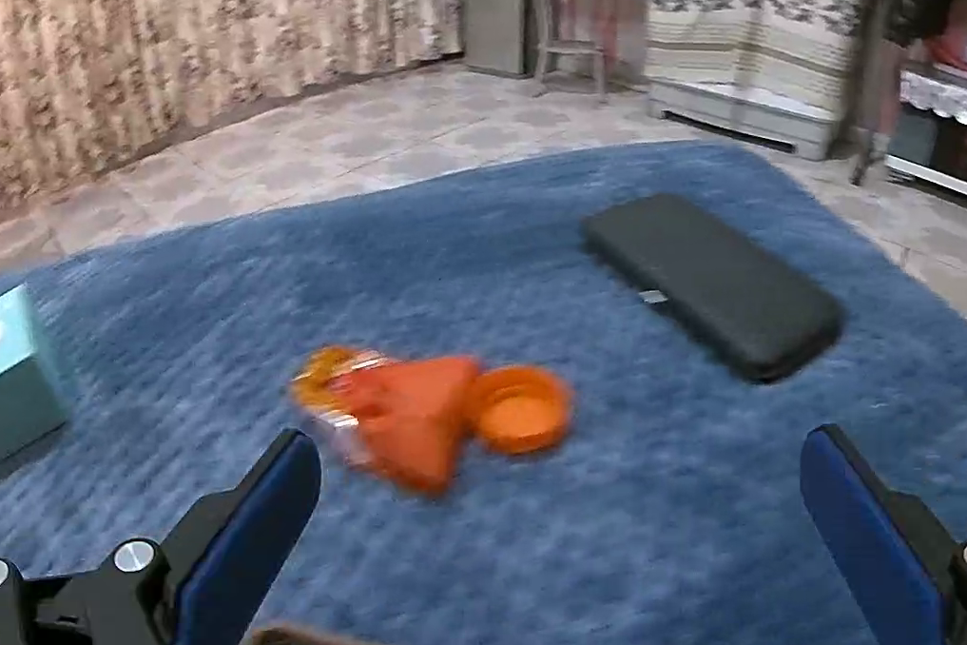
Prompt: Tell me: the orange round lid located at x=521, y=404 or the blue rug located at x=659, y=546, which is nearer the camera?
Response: The blue rug.

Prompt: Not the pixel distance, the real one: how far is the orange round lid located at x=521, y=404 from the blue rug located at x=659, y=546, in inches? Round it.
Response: Approximately 3 in.

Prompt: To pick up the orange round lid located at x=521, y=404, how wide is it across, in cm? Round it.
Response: Approximately 4 cm.

